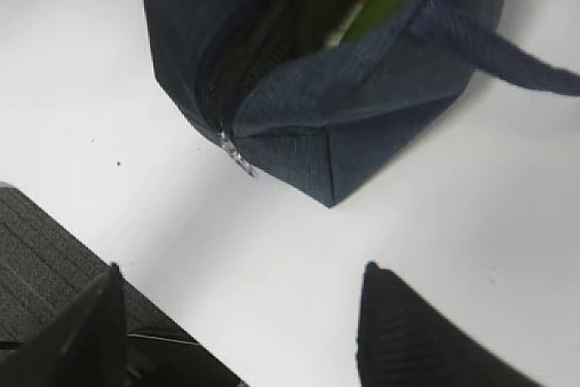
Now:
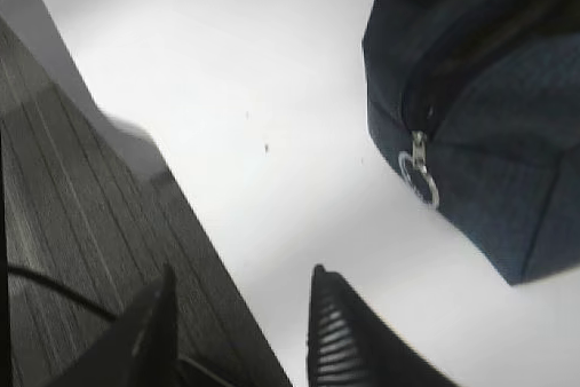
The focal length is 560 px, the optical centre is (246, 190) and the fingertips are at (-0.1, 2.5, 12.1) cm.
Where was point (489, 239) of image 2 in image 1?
[302, 185]
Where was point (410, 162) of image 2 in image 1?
[227, 150]
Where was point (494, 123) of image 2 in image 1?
[268, 121]
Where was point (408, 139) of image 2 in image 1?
[217, 137]
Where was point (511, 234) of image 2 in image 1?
[314, 178]
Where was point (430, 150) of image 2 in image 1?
[236, 142]
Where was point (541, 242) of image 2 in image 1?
[336, 177]
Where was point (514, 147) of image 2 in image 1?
[290, 129]
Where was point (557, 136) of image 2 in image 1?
[310, 121]
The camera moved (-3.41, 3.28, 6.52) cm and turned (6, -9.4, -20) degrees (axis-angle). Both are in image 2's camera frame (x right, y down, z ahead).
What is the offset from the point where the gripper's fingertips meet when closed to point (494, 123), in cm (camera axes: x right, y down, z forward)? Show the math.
In image 1: (268, 121)
Lens distortion: small
Corrected for the turn = (268, 121) rotated by (-6, 9.4, 20) degrees = (372, 206)
Disparity in x = 372 − 494 = -122 px
Pixels from centre = 372 − 246 = 126 px
Depth = (focal length × move right − pixels from centre × move ahead) ÷ disparity = (560 × (-3.41) − 126 × 6.52) ÷ (-122) = (-1909.6 − 821.52) ÷ (-122) = -2731.12 ÷ (-122) = 22.4 cm
Right of the camera = (x − centre x) × depth ÷ focal length = (494 − 246) × 22.4 ÷ 560 = 9.9 cm
Down from the camera = (y − centre y) × depth ÷ focal length = (123 − 190) × 22.4 ÷ 560 = -2.7 cm
From the fingertips = (right, down, depth) − fingertips = (9.9, -2.7, 22.4) − (-0.1, 2.5, 12.1) = (10.0, -5.2, 10.3) cm
Would the fingertips close on that exact spot? no
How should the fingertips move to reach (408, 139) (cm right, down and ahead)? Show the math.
In image 1: (217, 137)
Lens distortion: small
Corrected for the turn = (217, 137) rotated by (-6, 9.4, 20) degrees = (317, 204)
Disparity in x = 317 − 408 = -91 px
Pixels from centre = 317 − 246 = 71 px
Depth = (focal length × move right − pixels from centre × move ahead) ÷ disparity = (560 × (-3.41) − 71 × 6.52) ÷ (-91) = (-1909.6 − 462.92) ÷ (-91) = -2372.52 ÷ (-91) = 26.1 cm
Right of the camera = (x − centre x) × depth ÷ focal length = (408 − 246) × 26.1 ÷ 560 = 7.6 cm
Down from the camera = (y − centre y) × depth ÷ focal length = (139 − 190) × 26.1 ÷ 560 = -2.4 cm
From the fingertips = (right, down, depth) − fingertips = (7.6, -2.4, 26.1) − (-0.1, 2.5, 12.1) = (7.7, -4.9, 14.0) cm
Would the fingertips close on that exact spot? no
